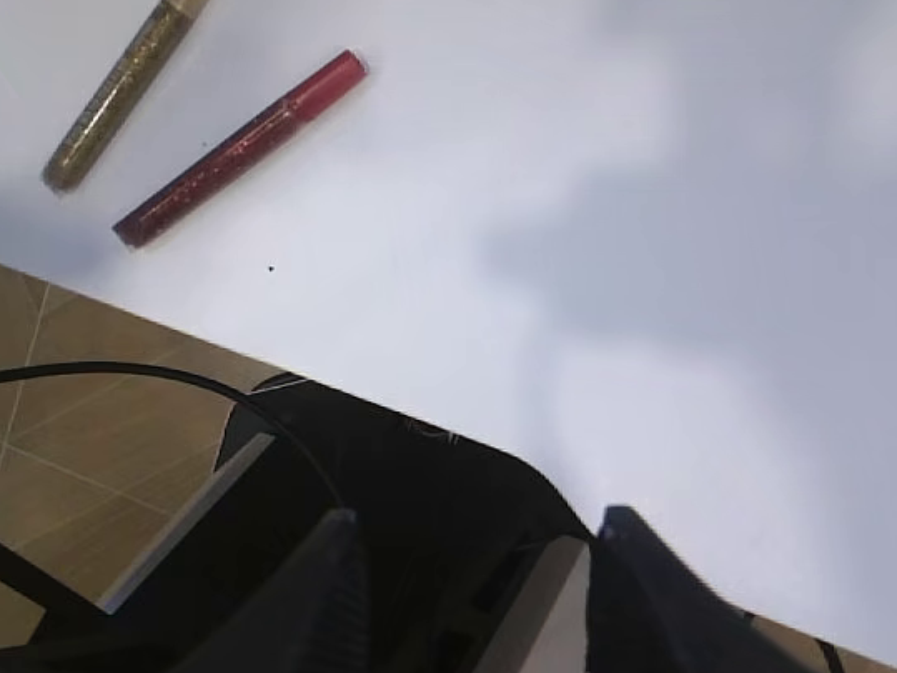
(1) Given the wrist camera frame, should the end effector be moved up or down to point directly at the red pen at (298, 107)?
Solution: Up
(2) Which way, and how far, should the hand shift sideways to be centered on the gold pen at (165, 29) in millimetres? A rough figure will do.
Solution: 126 mm left
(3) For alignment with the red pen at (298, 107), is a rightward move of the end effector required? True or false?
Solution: False
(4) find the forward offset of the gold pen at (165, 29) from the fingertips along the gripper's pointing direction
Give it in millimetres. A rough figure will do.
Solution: 283 mm
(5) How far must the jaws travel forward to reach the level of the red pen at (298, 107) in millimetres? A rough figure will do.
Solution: 253 mm
